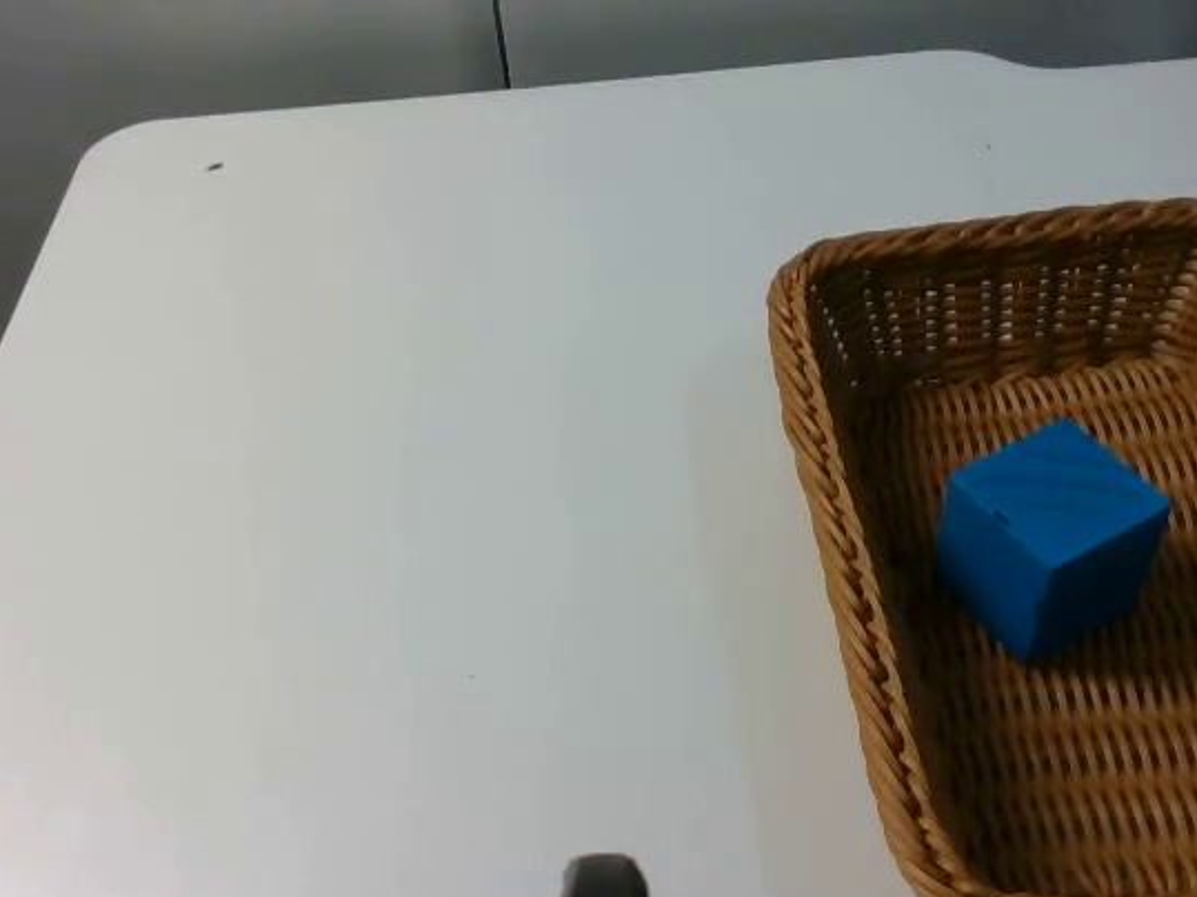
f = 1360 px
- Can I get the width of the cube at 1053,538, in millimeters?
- I'd put it at 73 millimeters.
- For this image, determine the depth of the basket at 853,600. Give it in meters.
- 0.424 meters from the camera.
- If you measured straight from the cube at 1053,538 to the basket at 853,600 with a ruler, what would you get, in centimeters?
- About 6.8 centimeters, straight-line.
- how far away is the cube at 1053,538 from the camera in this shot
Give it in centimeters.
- 43.3 centimeters.
